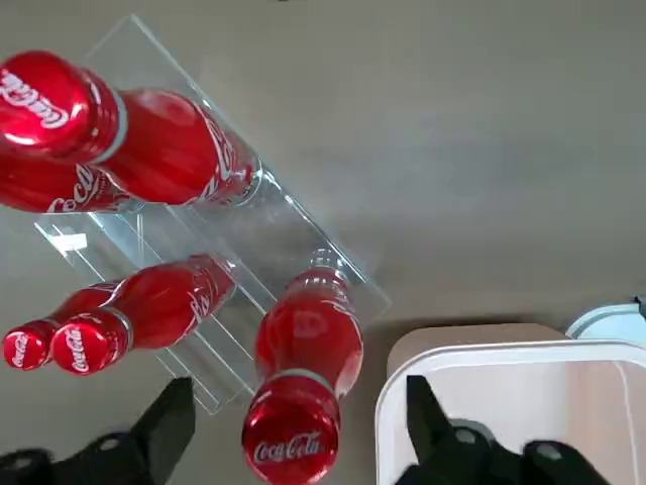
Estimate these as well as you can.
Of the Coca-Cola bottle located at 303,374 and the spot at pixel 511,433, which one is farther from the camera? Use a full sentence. As for the spot at pixel 511,433 and the Coca-Cola bottle located at 303,374, the farther away is the spot at pixel 511,433.
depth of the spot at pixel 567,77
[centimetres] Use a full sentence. In camera coordinates, the spot at pixel 567,77 has a depth of 40.1 centimetres.
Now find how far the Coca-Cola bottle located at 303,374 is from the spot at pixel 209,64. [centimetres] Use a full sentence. The 3D distance between the spot at pixel 209,64 and the Coca-Cola bottle located at 303,374 comes to 39.2 centimetres.
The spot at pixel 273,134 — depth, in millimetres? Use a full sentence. The range from the camera to the spot at pixel 273,134 is 421 millimetres.
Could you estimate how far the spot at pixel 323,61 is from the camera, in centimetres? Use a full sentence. From the viewpoint of this photo, the spot at pixel 323,61 is 41.1 centimetres away.
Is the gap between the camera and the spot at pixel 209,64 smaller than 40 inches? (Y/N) Y
